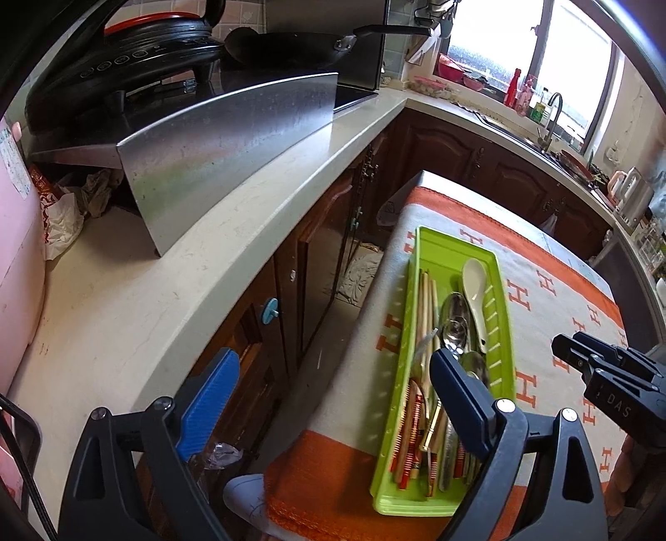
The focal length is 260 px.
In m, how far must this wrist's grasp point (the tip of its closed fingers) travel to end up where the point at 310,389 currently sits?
0.71

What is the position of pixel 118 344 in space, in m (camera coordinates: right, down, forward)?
(-0.127, 0.037, 0.111)

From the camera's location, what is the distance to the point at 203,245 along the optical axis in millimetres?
165

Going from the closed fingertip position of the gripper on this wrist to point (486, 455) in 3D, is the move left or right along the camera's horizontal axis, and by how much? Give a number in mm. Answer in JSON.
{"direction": "right", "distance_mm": 46}

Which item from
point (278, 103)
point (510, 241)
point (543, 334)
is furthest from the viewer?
point (510, 241)

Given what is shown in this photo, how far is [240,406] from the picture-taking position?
341mm

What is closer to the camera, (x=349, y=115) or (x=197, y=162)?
(x=197, y=162)

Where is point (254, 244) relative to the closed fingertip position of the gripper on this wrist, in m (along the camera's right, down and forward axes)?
(-0.056, -0.062, 0.049)

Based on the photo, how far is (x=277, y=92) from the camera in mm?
198

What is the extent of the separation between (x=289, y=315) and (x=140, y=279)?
30.7 cm

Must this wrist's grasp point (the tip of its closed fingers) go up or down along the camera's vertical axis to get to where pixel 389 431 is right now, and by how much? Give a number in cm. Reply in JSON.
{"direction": "down", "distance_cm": 7.6}

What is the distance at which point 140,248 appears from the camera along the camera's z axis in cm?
15.6

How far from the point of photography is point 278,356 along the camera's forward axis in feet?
1.52

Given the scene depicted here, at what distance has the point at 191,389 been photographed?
3.08 inches

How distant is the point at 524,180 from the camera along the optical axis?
719 mm

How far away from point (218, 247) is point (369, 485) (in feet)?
0.71

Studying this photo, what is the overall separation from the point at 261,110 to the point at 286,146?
7.5 cm

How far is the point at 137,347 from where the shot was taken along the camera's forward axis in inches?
4.43

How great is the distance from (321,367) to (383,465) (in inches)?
27.37

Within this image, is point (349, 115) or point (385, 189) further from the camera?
point (385, 189)

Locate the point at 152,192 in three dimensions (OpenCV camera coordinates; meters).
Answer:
(-0.112, -0.056, 0.124)

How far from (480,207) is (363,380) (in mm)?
444

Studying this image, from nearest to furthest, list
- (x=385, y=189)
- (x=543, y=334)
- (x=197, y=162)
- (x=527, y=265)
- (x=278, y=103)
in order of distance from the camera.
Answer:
1. (x=197, y=162)
2. (x=278, y=103)
3. (x=543, y=334)
4. (x=527, y=265)
5. (x=385, y=189)

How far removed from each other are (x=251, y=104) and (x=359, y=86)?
0.72m

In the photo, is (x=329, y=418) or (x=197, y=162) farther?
(x=329, y=418)

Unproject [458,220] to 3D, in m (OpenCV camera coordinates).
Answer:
(0.222, -0.107, 0.397)

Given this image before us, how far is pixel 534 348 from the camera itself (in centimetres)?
25.5
